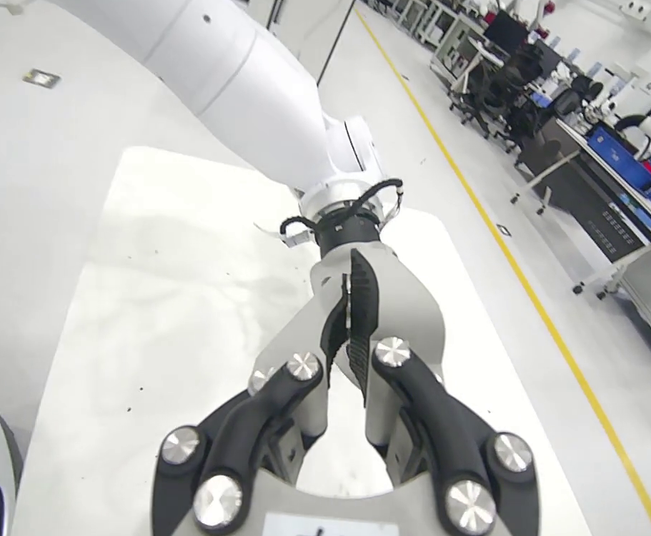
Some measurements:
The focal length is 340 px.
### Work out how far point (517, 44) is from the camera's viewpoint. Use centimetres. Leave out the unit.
413

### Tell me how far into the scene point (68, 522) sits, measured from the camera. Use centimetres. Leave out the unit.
24

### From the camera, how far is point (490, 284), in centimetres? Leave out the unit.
203

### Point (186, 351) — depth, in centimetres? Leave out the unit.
36

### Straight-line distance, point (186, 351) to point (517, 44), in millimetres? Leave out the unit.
5437

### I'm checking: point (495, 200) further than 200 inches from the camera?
no

